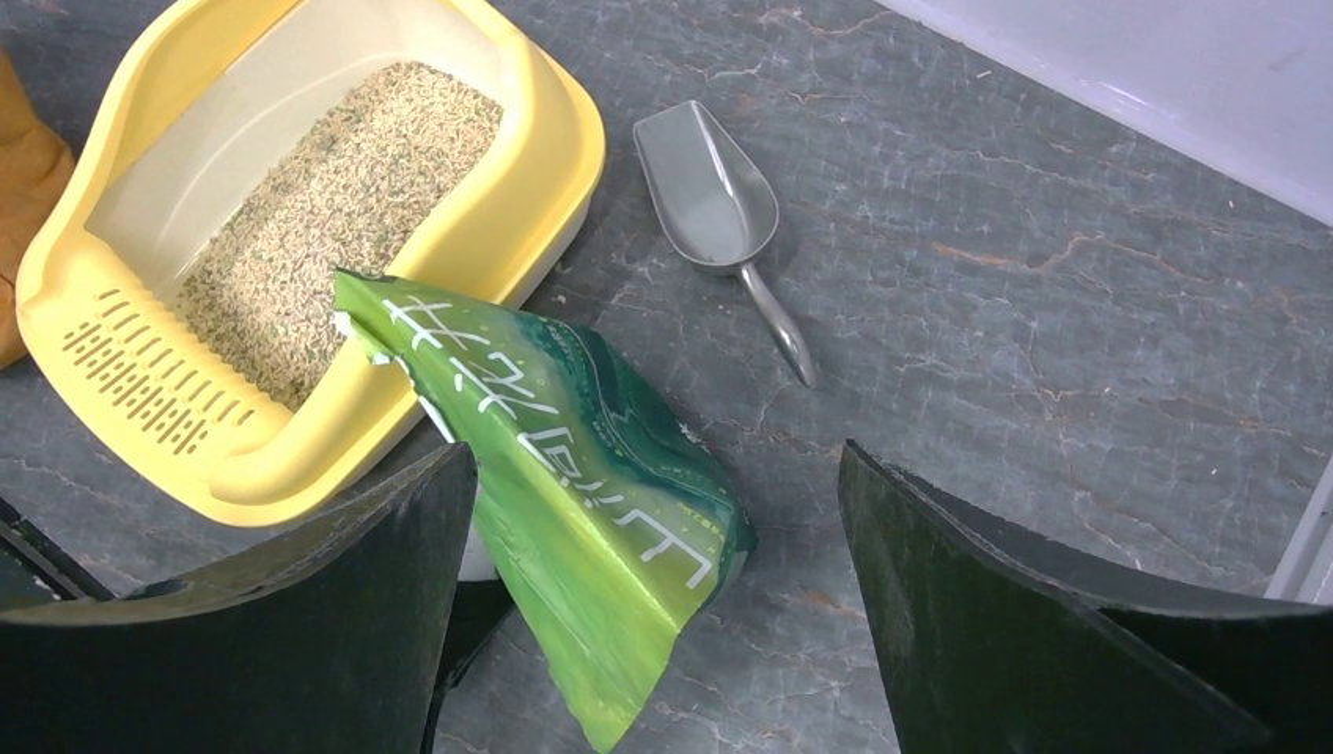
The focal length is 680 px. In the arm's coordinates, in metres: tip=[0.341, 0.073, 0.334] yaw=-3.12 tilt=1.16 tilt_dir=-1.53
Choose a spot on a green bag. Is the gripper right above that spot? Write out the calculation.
Green bag: at (613, 522)
Spot straight below the gripper: (674, 512)
Error right in the picture ~ -0.022 m
Error up in the picture ~ -0.007 m
Picture right, in the arm's axes = (cos(yaw), sin(yaw)) = (cos(-3.12), sin(-3.12)) = (-1.000, -0.022)
Picture up, in the arm's axes = (-sin(yaw), cos(yaw)) = (0.022, -1.000)
Move = error right * picture right + error up * picture up = -0.022 * (-1.000, -0.022) + (-0.007) * (0.022, -1.000) = (0.022, 0.007) m
Goal = tip + move = (0.341, 0.073) + (0.022, 0.007) = (0.363, 0.080) m
Distance to move = sqrt(0.022**2 + 0.007**2) = 0.023 m
Lined up (within 0.02 m)? 0.023 >= 0.02, so no
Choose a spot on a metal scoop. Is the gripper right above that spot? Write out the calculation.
Metal scoop: at (714, 203)
Spot straight below the gripper: (674, 512)
Error right in the picture ~ 0.030 m
Error up in the picture ~ 0.241 m
Picture right, in the arm's axes = (cos(yaw), sin(yaw)) = (cos(-3.12), sin(-3.12)) = (-1.000, -0.022)
Picture up, in the arm's axes = (-sin(yaw), cos(yaw)) = (0.022, -1.000)
Move = error right * picture right + error up * picture up = 0.030 * (-1.000, -0.022) + 0.241 * (0.022, -1.000) = (-0.025, -0.242) m
Goal = tip + move = (0.341, 0.073) + (-0.025, -0.242) = (0.316, -0.169) m
Distance to move = sqrt((-0.025)**2 + (-0.242)**2) = 0.243 m
Lined up (within 0.02 m)? 0.243 >= 0.02, so no
